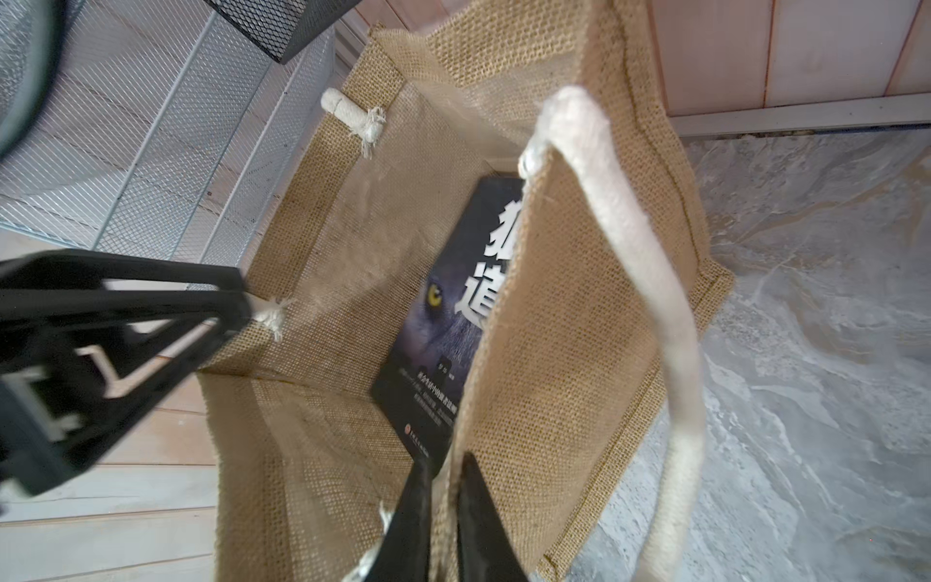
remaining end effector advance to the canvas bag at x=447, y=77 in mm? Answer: 138 millimeters
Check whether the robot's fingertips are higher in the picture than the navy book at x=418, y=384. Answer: No
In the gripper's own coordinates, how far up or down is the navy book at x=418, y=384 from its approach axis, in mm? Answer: Down: 84 millimeters
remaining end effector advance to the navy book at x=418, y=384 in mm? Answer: 128 millimeters
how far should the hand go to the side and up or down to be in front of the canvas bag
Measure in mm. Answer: Left: 2 millimeters, up: 103 millimeters
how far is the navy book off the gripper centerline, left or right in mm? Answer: Left: 24 millimeters
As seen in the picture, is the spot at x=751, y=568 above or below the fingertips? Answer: Below
